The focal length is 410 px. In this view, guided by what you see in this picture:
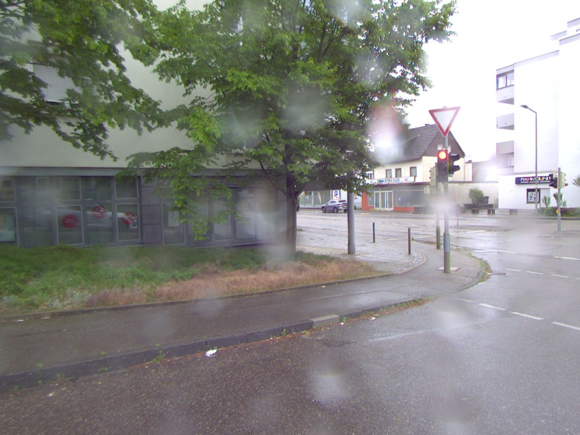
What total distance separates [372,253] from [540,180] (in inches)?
1188

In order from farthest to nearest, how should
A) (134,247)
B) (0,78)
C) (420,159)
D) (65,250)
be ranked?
(420,159) > (134,247) > (65,250) > (0,78)

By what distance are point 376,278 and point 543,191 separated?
3489 cm

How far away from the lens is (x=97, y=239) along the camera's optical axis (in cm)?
1102

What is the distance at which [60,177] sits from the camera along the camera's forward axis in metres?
11.0

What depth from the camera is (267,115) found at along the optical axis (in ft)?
25.2

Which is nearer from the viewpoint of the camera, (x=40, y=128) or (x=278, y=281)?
(x=278, y=281)

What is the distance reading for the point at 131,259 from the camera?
8243 mm

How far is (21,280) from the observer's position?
622 centimetres

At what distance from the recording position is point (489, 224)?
24.3 meters

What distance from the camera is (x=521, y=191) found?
37905mm

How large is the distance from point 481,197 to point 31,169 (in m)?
48.9

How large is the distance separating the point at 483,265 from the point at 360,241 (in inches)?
280

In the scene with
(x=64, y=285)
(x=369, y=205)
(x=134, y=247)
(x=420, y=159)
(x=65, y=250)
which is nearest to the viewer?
(x=64, y=285)

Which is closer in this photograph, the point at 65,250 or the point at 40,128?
the point at 65,250

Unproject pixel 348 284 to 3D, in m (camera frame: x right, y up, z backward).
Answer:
(1.19, -1.31, -8.31)

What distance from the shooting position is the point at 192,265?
25.5ft

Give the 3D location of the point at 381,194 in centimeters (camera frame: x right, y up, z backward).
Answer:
(1212, 284, -5301)

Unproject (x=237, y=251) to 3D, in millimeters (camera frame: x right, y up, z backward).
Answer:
(-1244, -793, -10191)

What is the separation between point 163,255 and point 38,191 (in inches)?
167

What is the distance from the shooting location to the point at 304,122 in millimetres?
8562

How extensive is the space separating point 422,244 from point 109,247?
1241cm
